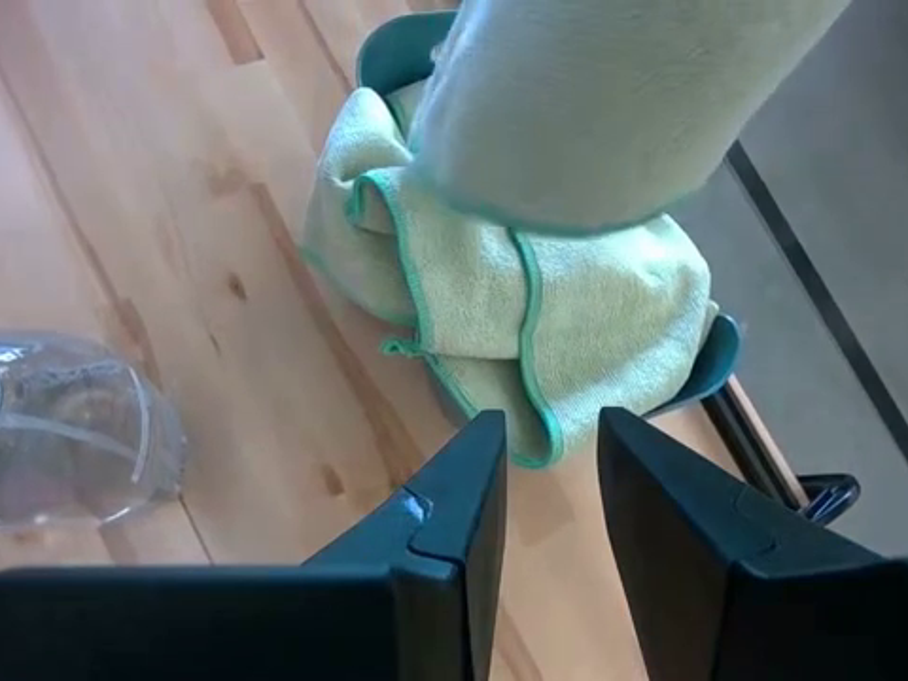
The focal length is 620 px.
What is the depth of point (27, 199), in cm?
39.2
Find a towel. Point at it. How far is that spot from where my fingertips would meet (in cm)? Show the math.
Where the fingertips would meet: pixel (569, 443), depth ≈ 10.9 cm
Towel: pixel (558, 322), depth ≈ 32.1 cm
Forward = object depth - fingertip depth = 32.1 - 10.9 = 21.2 cm
Right of the fingertips ≈ 1.5 cm
Down from the fingertips ≈ -2.7 cm
Straight-line distance = √(forward² + right² + down²) = √(21.2² + 1.5² + (-2.7)²) = 21.4 cm
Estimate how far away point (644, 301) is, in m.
0.353
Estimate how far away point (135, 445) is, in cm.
26.9
